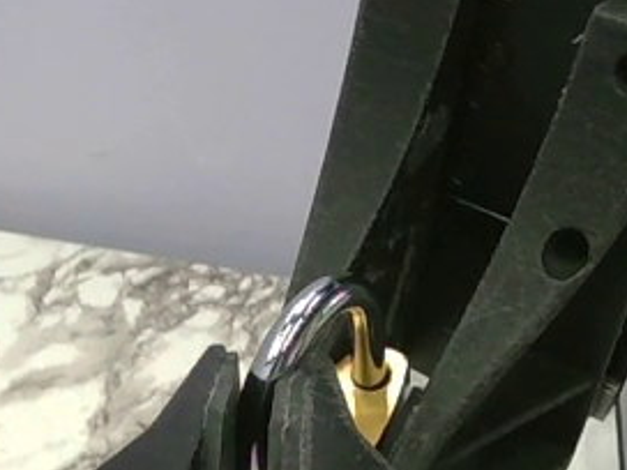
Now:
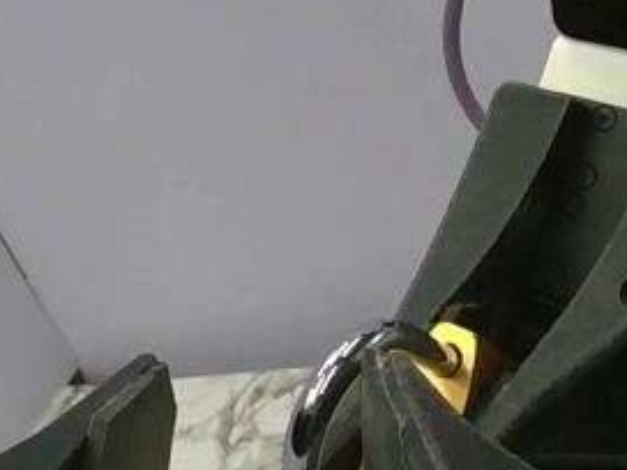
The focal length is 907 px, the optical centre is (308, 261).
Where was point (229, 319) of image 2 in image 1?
[72, 184]
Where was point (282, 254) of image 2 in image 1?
[156, 129]
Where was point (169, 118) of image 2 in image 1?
out of view
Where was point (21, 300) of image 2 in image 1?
out of view
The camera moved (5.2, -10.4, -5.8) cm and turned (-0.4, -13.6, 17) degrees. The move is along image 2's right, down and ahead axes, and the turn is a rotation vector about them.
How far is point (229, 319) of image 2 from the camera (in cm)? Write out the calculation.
Match in image 1: (72, 184)
Lens distortion: small
With the camera's turn undone = (72, 184) rotated by (0.4, 13.6, -17) degrees = (277, 219)
Disparity in y = 219 - 319 = -100 px
Pixels from centre = 219 - 261 = -42 px
Depth = (focal length × move down - pixels from centre × move ahead) / disparity = (907 × (-10.4) - (-42) × (-5.8)) / (-100) = (-9432.8 - 243.6) / (-100) = -9676.4 / (-100) = 96.8 cm
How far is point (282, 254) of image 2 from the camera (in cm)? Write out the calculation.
Match in image 1: (156, 129)
Lens distortion: small
With the camera's turn undone = (156, 129) rotated by (0.4, 13.6, -17) degrees = (337, 143)
Disparity in y = 143 - 254 = -111 px
Pixels from centre = 143 - 261 = -118 px
Depth = (focal length × move down - pixels from centre × move ahead) / disparity = (907 × (-10.4) - (-118) × (-5.8)) / (-111) = (-9432.8 - 684.4) / (-111) = -10117.2 / (-111) = 91.1 cm
